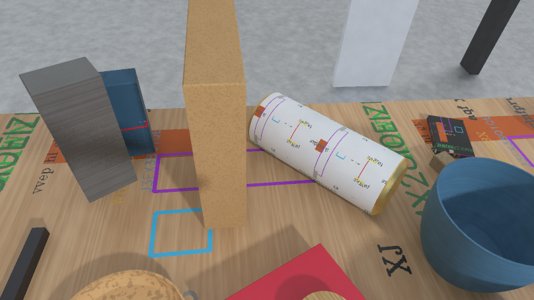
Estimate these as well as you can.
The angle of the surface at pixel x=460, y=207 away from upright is 19 degrees.
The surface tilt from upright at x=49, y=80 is 90 degrees.
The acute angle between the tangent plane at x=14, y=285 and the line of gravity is 90 degrees.
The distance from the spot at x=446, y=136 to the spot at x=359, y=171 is 150 mm.
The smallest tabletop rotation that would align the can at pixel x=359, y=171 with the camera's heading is 53 degrees.
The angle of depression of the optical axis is 45 degrees.
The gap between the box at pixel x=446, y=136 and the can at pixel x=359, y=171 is 71 mm.
